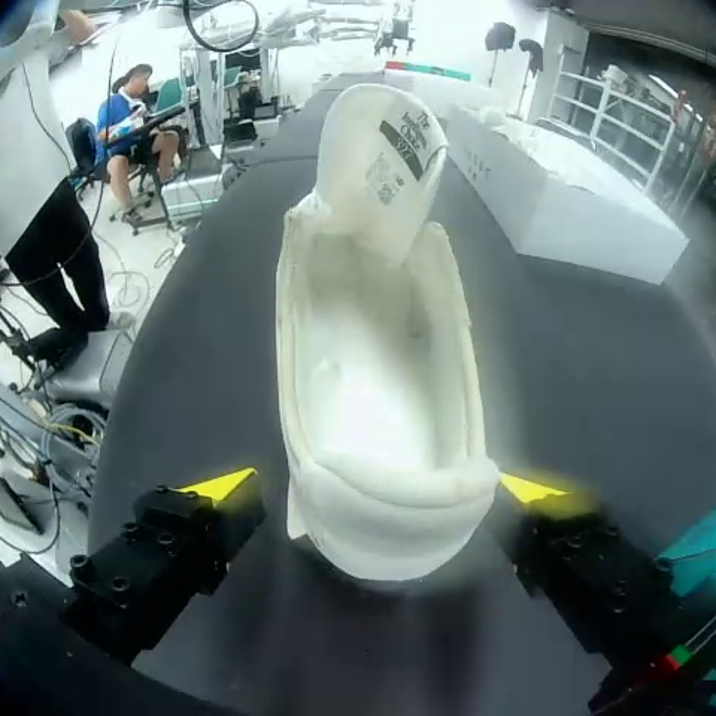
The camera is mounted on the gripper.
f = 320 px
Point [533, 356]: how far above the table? It's 0.0 cm up.
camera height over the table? The camera is at 17.8 cm.
